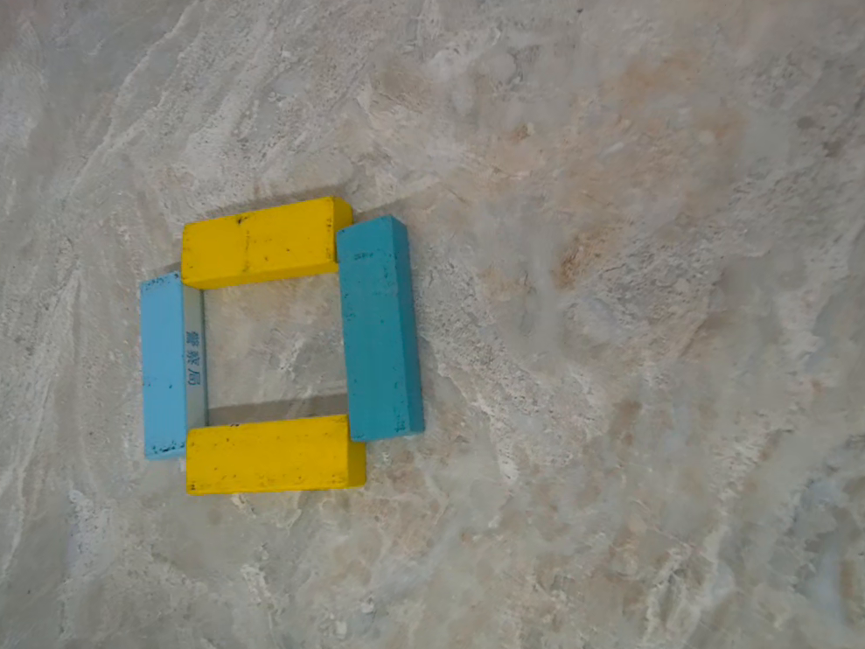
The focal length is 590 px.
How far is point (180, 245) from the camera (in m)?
0.320
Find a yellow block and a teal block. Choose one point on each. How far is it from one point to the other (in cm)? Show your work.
Yellow block: pixel (273, 244), depth ≈ 27.9 cm
Teal block: pixel (378, 298), depth ≈ 25.6 cm
Offset in the image plane ≈ 6.0 cm
Depth offset = 27.9 - 25.6 = 2.3 cm
Straight-line distance = √(offset in the image plane² + depth offset²) = √(6.0² + 2.3²) = 6.4 cm
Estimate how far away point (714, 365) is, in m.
0.220
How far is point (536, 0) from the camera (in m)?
0.262
